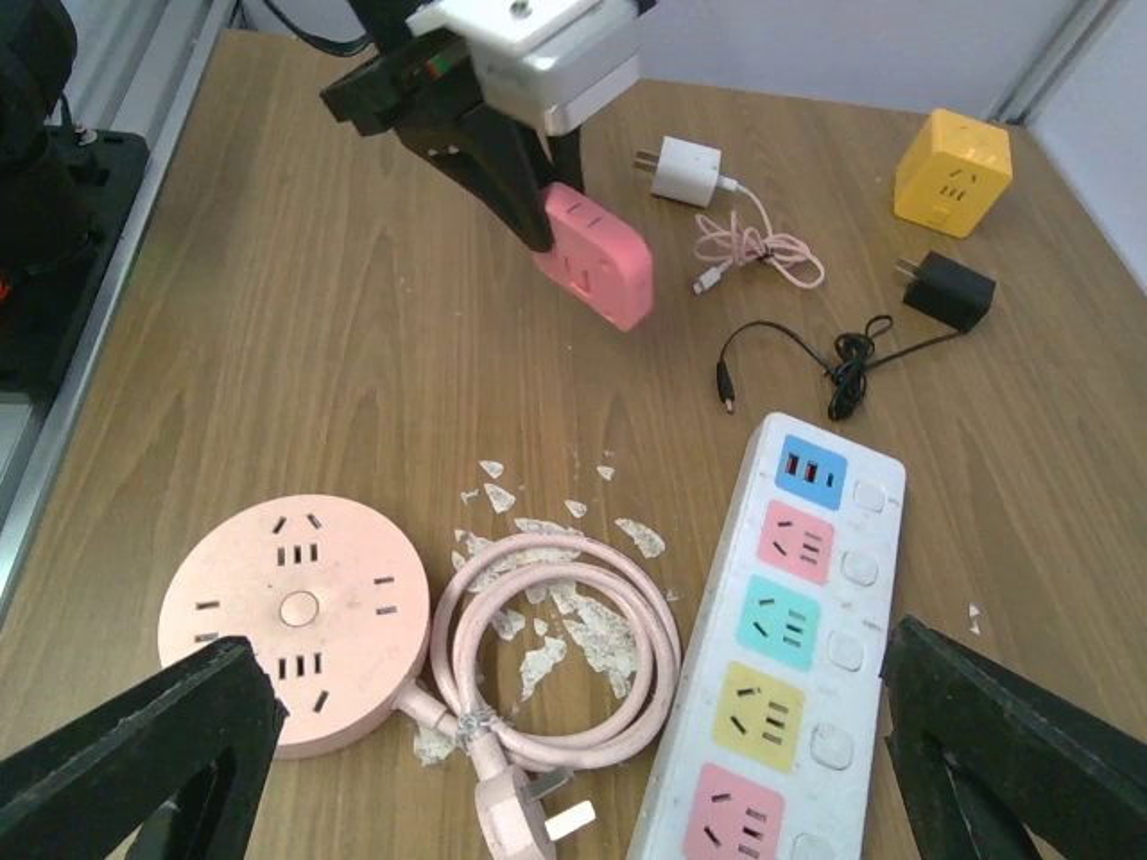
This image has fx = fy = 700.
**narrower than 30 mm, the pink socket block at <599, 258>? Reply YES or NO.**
NO

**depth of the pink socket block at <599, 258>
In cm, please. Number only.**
30.0

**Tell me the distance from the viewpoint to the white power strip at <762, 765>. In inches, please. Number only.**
10.6

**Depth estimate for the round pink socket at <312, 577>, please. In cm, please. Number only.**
28.0

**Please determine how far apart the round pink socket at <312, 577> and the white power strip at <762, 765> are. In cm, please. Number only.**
19.1

